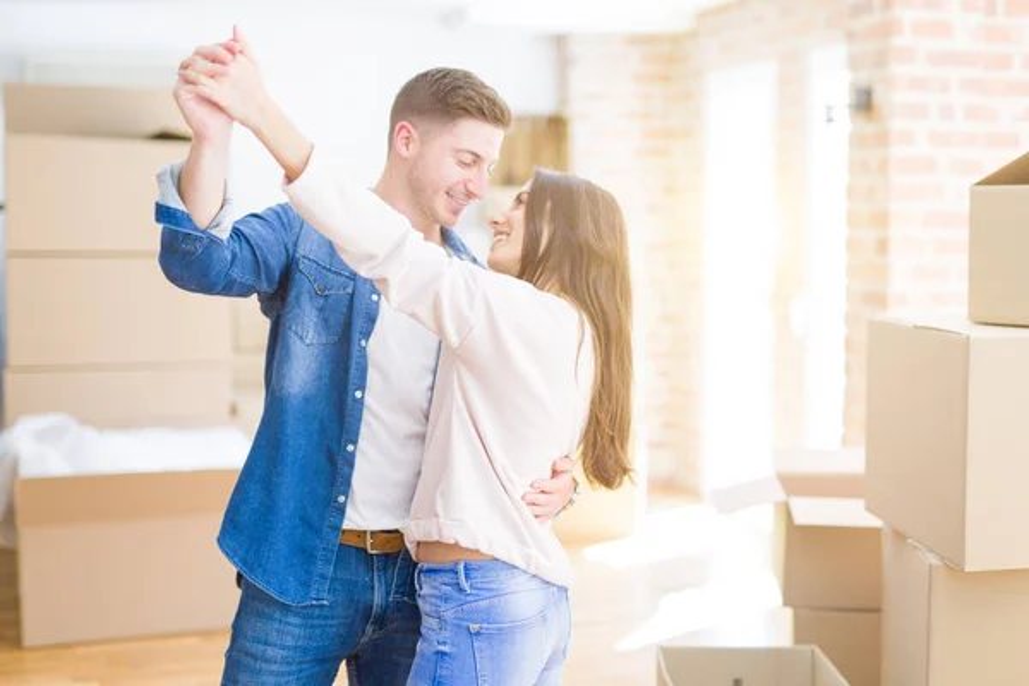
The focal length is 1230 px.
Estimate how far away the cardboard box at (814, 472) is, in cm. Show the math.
Edges: (775, 472), (864, 472)
Real size ≈ 20.5 cm
Size in the image = 864 − 775 = 89 px
Depth = focal length × real size / size in the image = 1230 × 20.5 / 89 = 283.3 cm
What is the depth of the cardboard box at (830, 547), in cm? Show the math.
Edges: (831, 497), (831, 609)
Real size ≈ 22.8 cm
Size in the image = 609 − 497 = 112 px
Depth = focal length × real size / size in the image = 1230 × 22.8 / 112 = 250.4 cm
